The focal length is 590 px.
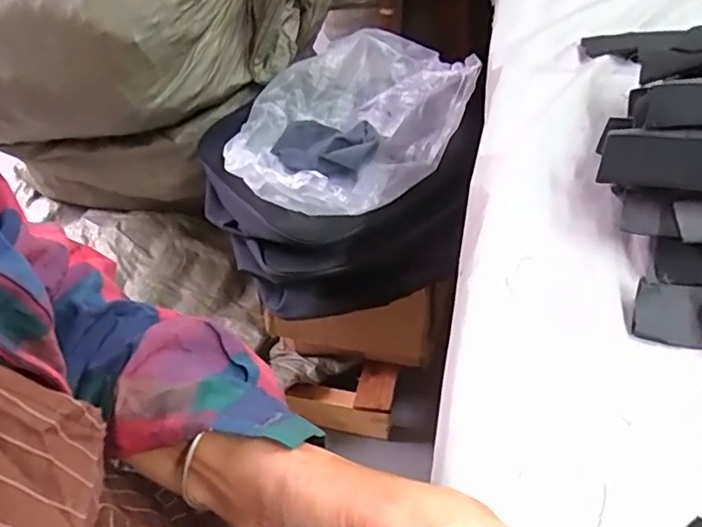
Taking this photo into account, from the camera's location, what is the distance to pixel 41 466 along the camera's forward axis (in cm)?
18.0

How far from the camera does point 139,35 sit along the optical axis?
956 millimetres

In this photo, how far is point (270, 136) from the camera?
40.04 inches

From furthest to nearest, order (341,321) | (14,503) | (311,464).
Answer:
1. (341,321)
2. (311,464)
3. (14,503)

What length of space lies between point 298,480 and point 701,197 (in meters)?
0.351

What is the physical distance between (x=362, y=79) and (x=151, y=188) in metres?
0.543

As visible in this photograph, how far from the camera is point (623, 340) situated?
39.1cm

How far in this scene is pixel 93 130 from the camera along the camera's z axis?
1.105 metres

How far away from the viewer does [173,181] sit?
1.284 metres

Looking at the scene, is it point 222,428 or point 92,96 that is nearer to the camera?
point 222,428

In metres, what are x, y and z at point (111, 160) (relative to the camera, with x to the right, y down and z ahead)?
(-0.524, -0.224, 1.279)

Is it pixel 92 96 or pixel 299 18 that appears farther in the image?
pixel 299 18

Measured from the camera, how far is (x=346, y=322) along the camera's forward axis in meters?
1.141

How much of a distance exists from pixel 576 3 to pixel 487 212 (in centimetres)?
57.2

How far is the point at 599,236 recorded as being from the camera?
0.460 meters

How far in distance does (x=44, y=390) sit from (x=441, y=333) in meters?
0.911

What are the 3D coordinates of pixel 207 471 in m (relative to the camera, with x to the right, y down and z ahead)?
(-0.062, 0.090, 0.254)

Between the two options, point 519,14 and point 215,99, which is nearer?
point 519,14

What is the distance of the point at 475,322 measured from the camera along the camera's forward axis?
0.425m

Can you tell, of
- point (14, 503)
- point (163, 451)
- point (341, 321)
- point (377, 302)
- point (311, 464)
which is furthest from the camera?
point (341, 321)

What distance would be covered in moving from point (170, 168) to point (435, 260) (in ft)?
2.125

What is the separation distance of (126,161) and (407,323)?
70.3cm

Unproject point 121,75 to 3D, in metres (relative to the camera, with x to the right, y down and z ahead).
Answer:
(-0.388, -0.318, 0.991)
